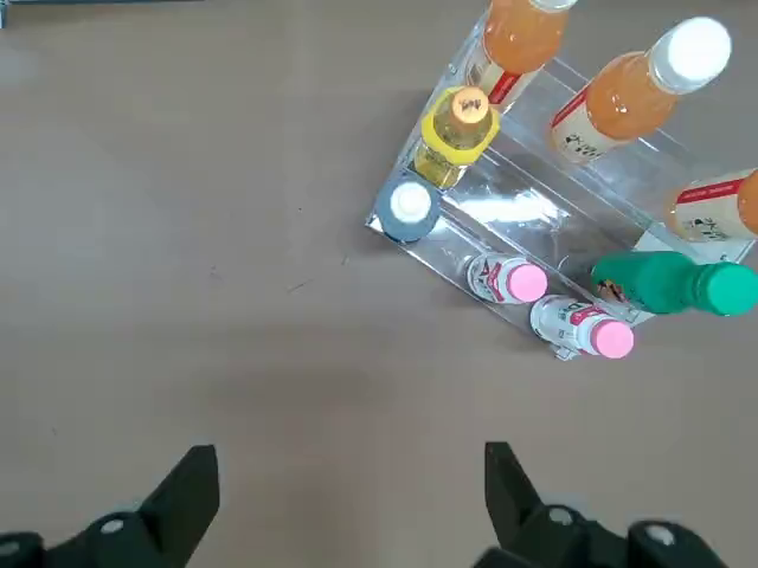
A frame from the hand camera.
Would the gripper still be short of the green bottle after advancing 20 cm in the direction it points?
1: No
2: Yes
2
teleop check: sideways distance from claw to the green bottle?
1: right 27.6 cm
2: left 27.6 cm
1
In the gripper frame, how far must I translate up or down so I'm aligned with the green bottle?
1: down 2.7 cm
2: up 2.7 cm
2
